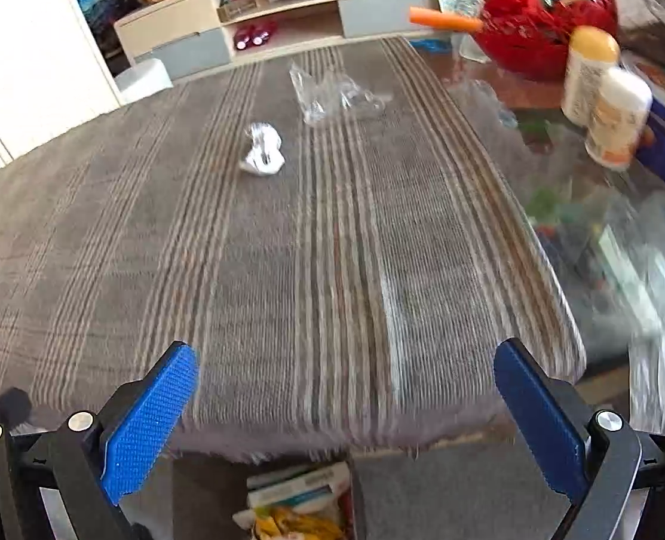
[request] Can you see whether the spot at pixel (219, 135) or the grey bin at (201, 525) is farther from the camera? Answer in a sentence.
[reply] Of the spot at pixel (219, 135) and the grey bin at (201, 525), the one sitting further away is the grey bin at (201, 525).
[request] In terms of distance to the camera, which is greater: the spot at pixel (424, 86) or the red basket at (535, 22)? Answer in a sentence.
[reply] Checking the spot at pixel (424, 86) against the red basket at (535, 22), the farther from the camera turns out to be the spot at pixel (424, 86).
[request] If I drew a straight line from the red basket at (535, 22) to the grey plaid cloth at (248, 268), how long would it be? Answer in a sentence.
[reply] Going straight from the red basket at (535, 22) to the grey plaid cloth at (248, 268) covers 36.6 centimetres.
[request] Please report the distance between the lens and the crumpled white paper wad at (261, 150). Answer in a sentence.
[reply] The distance from the camera to the crumpled white paper wad at (261, 150) comes out to 31.9 centimetres.
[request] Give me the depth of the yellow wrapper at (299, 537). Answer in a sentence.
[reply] Along the camera's viewing axis, the yellow wrapper at (299, 537) is 33.5 centimetres out.
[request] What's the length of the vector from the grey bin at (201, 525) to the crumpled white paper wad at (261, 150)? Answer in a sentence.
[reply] Measured in 3D, the distance from the grey bin at (201, 525) to the crumpled white paper wad at (261, 150) is 56.5 centimetres.
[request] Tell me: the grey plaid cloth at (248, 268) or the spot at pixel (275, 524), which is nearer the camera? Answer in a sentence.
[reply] Between the grey plaid cloth at (248, 268) and the spot at pixel (275, 524), the one more in the foreground is the grey plaid cloth at (248, 268).
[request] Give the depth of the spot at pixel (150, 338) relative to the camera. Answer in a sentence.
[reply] Measured from the camera, the spot at pixel (150, 338) is 24.1 centimetres away.
